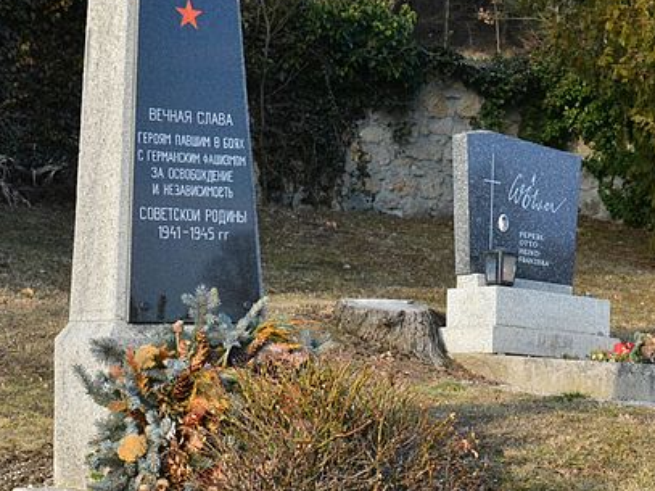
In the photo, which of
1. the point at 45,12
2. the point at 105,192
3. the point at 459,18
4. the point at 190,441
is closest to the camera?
the point at 190,441

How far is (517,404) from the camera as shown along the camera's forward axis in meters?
8.11

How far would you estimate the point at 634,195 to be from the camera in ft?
71.8

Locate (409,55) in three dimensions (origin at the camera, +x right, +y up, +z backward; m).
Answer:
(1.28, 2.95, -20.87)

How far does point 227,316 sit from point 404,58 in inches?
585

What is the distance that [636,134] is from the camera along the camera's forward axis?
20034 millimetres

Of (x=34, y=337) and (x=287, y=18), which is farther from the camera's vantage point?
(x=287, y=18)

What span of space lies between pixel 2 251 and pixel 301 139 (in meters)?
7.34

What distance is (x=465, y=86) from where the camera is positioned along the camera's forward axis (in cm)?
2184

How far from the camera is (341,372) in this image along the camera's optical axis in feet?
17.7

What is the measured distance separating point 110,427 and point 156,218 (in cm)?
115

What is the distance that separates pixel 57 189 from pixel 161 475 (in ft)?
41.2

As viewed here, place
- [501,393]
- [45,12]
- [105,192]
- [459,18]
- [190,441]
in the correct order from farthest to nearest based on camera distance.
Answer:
[459,18], [45,12], [501,393], [105,192], [190,441]

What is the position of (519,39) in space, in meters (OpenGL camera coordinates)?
(4.17, 4.47, -29.10)

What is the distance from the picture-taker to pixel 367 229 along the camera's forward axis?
62.2ft

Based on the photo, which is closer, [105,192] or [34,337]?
[105,192]

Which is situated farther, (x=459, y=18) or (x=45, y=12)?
(x=459, y=18)

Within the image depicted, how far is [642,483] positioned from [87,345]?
9.15 feet

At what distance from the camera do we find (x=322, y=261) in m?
16.2

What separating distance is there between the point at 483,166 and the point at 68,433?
6.39 metres

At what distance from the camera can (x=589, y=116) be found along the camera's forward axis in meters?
21.9

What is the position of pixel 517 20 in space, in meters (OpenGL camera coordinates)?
(3.81, 4.51, -26.86)

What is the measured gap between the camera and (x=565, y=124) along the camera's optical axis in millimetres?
22110
